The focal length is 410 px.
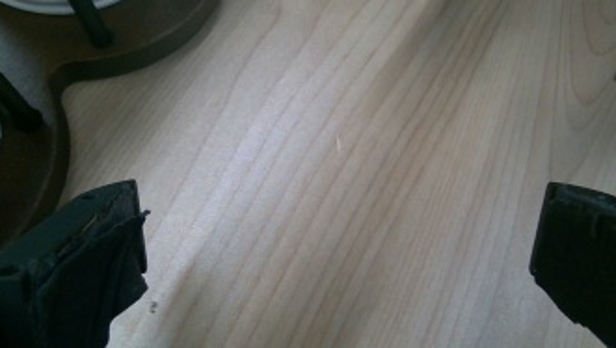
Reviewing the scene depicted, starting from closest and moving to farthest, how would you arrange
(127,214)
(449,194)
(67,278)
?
(67,278), (127,214), (449,194)

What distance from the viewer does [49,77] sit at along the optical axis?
5.24 inches

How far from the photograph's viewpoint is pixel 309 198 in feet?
0.459

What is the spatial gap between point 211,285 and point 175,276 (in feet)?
0.037

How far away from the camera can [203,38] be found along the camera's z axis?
16.0cm

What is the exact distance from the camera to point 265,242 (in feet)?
0.432

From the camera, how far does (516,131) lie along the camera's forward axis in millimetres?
162

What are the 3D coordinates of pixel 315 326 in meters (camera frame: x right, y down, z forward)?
(0.002, 0.047, 0.123)

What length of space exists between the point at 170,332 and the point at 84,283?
5.8cm

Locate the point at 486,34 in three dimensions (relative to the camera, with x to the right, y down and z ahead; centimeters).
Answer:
(7.8, -6.1, 18.0)

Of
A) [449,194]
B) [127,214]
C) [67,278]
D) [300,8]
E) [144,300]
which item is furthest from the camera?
[300,8]

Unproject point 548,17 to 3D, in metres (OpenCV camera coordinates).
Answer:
(0.109, -0.071, 0.188)

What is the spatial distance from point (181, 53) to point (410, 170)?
0.321 ft

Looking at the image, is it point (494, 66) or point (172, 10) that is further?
point (494, 66)

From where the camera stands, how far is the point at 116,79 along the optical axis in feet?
0.486

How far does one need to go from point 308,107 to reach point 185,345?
0.092 meters

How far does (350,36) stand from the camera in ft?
0.557

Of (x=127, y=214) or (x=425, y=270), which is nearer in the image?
(x=127, y=214)

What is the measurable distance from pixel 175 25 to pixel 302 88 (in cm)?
5.2

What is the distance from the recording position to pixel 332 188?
0.142 meters

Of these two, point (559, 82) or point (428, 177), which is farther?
point (559, 82)

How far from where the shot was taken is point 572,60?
0.591ft

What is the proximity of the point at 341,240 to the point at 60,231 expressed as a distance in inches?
3.46
